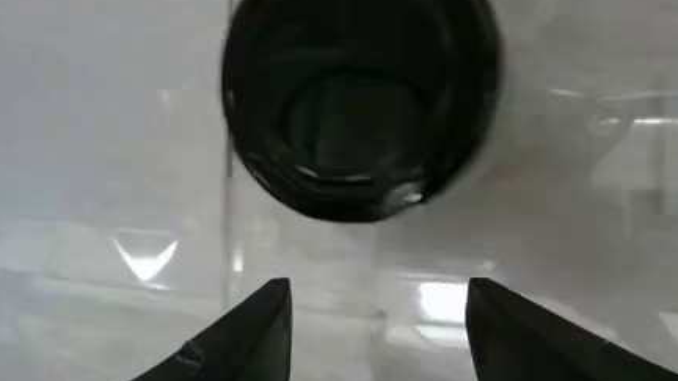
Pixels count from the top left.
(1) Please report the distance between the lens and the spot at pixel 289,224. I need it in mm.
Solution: 210 mm.
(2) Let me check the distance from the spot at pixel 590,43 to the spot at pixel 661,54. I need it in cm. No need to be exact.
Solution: 2 cm.
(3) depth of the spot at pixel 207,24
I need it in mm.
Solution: 220 mm.
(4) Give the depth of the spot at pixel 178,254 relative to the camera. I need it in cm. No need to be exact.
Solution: 23 cm.
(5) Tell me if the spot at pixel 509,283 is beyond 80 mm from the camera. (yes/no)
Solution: Yes.
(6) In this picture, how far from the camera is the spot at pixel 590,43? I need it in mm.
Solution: 167 mm.
